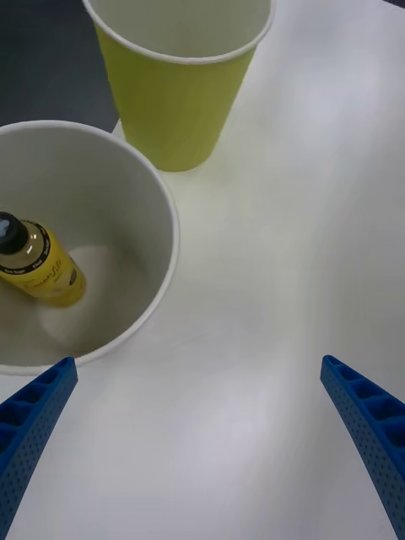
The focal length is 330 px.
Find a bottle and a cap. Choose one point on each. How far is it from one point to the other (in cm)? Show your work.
Bottle: at (31, 257), depth ~ 29.4 cm
Cap: at (13, 234), depth ~ 27.1 cm
Offset in the image plane ~ 1.8 cm
Depth offset = 29.4 - 27.1 = 2.3 cm
Distance = sqrt(offset in the image plane**2 + depth offset**2) = sqrt(1.8**2 + 2.3**2) = 2.9 cm
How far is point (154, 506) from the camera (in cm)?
40.8
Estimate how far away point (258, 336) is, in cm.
48.7
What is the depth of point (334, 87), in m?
0.65
